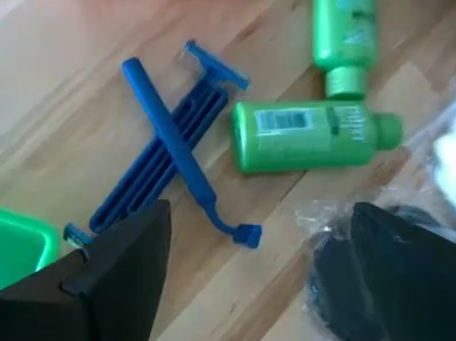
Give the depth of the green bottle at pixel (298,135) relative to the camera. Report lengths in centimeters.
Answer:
Approximately 19.9 centimeters.
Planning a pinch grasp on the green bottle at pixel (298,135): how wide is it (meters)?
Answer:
Approximately 0.035 meters.
